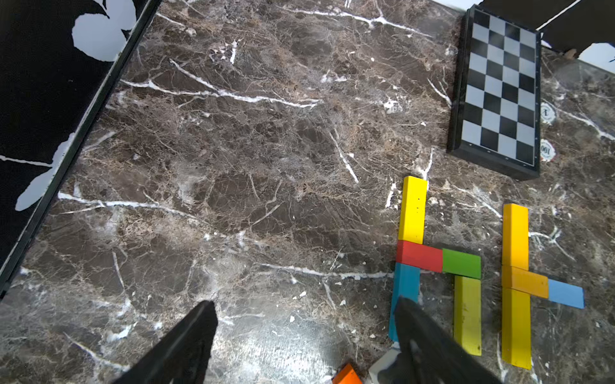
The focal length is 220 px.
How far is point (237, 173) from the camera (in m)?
0.302
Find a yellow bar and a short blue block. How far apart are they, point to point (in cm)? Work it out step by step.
Yellow bar: pixel (466, 325), depth ≈ 28.8 cm
Short blue block: pixel (406, 283), depth ≈ 28.7 cm
Gap in the image plane ≈ 9.7 cm
Depth gap = 28.8 - 28.7 = 0.1 cm
Straight-line distance = sqrt(gap in the image plane^2 + depth gap^2) = sqrt(9.7^2 + 0.1^2) = 9.7 cm
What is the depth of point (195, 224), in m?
0.281
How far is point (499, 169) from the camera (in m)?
0.350
